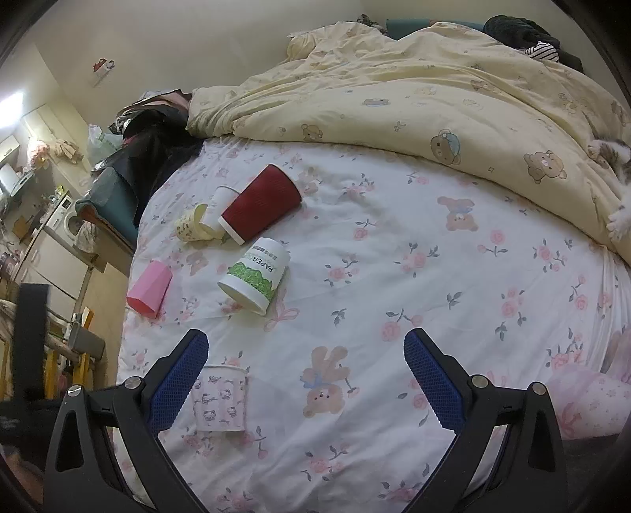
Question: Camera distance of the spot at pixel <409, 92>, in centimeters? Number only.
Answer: 38.1

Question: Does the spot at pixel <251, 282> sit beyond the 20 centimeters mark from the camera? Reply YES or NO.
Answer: YES

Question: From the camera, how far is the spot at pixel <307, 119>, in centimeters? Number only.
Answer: 45.0

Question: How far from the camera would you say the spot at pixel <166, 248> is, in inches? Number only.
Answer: 18.3

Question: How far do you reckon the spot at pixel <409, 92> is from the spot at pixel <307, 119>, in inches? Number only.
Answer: 9.0

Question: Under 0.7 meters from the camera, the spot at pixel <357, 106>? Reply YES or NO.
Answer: YES

